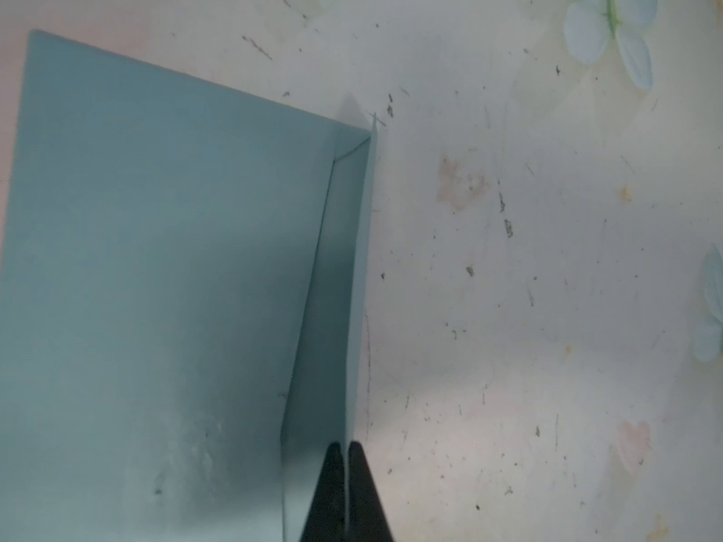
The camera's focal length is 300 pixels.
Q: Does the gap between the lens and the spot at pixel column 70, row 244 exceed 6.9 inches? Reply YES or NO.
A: NO
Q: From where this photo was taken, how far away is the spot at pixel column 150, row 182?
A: 3.7 inches
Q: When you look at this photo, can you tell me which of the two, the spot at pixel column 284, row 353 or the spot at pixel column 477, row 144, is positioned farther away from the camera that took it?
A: the spot at pixel column 477, row 144
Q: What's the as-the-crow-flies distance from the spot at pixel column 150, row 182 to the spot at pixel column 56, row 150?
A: 1.0 inches
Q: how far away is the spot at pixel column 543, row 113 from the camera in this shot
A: 6.9 inches
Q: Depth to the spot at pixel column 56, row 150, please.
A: 3.3 inches
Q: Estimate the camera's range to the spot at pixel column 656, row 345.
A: 8.5 inches
